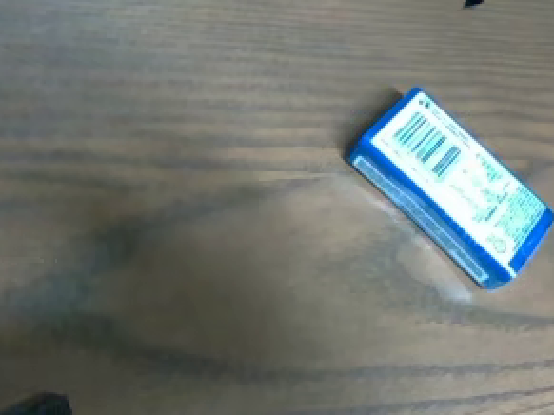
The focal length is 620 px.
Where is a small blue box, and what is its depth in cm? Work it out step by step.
Position in the image: (419, 158)
Edge pixels: (382, 121), (528, 259)
Apparent span = √((528 − 382)² + (259 − 121)²) = 201 px
Physical span ≈ 7.5 cm
Depth = focal length × physical span / apparent span = 620 × 7.5 / 201 = 23.1 cm
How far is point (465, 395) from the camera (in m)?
0.23
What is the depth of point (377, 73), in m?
0.27
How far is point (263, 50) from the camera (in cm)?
25.0
